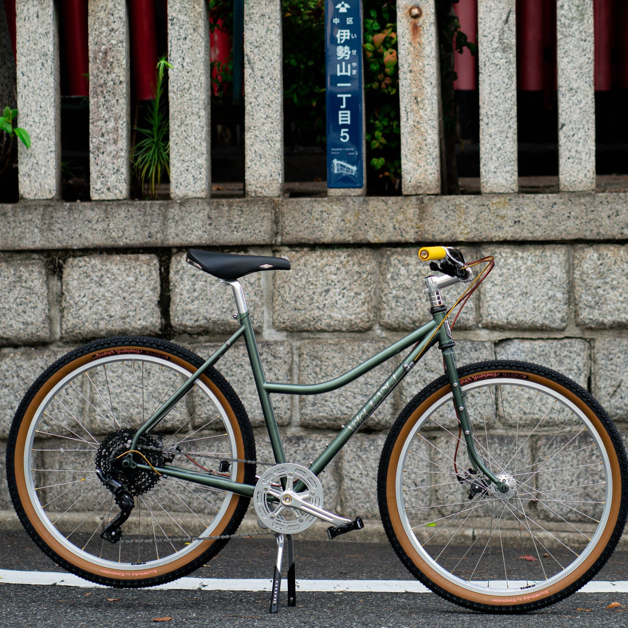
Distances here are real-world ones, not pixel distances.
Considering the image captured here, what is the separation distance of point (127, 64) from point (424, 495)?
8.73ft

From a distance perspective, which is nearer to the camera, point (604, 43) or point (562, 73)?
point (562, 73)

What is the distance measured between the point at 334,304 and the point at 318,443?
0.70 meters

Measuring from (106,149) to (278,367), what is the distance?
4.71ft

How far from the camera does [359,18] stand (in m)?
8.45

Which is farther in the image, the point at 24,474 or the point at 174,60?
the point at 174,60

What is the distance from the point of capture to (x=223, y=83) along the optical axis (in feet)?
32.3

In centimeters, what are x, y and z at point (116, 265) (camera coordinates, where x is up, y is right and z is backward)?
(25, -100, -862)

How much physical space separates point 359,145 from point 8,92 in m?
2.29

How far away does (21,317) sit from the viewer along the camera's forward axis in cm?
869

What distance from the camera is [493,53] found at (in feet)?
27.6

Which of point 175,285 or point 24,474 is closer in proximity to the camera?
point 24,474

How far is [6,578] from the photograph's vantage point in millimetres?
6992

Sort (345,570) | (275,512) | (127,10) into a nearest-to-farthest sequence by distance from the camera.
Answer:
(275,512) → (345,570) → (127,10)

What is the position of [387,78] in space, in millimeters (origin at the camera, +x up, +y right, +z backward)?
(1227, 386, -8875)

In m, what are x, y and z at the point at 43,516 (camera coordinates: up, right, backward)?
(-0.77, -1.03, -6.45)

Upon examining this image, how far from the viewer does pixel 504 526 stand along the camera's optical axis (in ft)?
27.8

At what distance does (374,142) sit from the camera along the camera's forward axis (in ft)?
29.3

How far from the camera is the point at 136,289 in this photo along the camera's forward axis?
28.3 feet

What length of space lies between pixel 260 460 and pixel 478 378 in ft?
8.96

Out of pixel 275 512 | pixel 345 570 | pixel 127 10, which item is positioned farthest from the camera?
pixel 127 10

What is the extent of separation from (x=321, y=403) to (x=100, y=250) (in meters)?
1.37

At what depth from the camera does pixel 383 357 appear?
20.3ft
